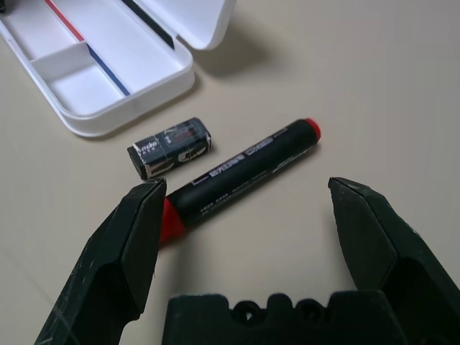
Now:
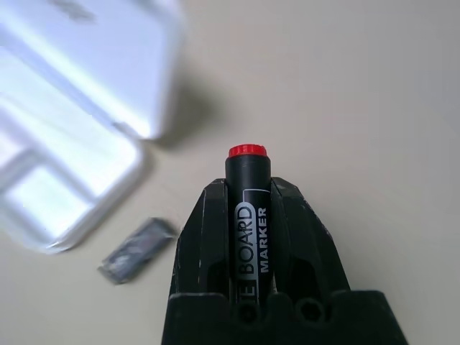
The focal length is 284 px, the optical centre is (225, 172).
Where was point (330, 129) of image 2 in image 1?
[390, 89]
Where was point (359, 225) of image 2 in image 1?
[422, 182]
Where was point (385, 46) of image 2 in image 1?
[455, 32]
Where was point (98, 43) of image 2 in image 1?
out of view
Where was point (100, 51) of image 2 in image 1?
out of view
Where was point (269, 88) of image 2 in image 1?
[326, 45]
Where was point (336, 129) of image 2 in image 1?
[397, 90]
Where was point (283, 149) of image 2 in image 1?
[336, 96]
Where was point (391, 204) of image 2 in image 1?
out of view
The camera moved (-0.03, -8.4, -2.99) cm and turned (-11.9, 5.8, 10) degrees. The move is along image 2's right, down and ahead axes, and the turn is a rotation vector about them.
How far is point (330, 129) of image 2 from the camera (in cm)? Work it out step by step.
Same point in image 1: (390, 89)
Lens distortion: small
Without the rotation = (390, 89) rotated by (11.9, -5.8, -10) degrees = (345, -1)
Parallax in y = -1 - 129 = -130 px
Pixels from centre = -1 - 172 = -173 px
Depth = (focal length × move down - pixels from centre × move ahead) / parallax = (284 × (-8.4) - (-173) × (-2.99)) / (-130) = (-2385.6 - 517.27) / (-130) = -2902.87 / (-130) = 22.3 cm
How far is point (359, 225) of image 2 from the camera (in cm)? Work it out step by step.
Same point in image 1: (422, 182)
Lens distortion: small
Without the rotation = (422, 182) rotated by (11.9, -5.8, -10) degrees = (380, 93)
Parallax in y = 93 - 225 = -132 px
Pixels from centre = 93 - 172 = -79 px
Depth = (focal length × move down - pixels from centre × move ahead) / parallax = (284 × (-8.4) - (-79) × (-2.99)) / (-132) = (-2385.6 - 236.21) / (-132) = -2621.81 / (-132) = 19.9 cm
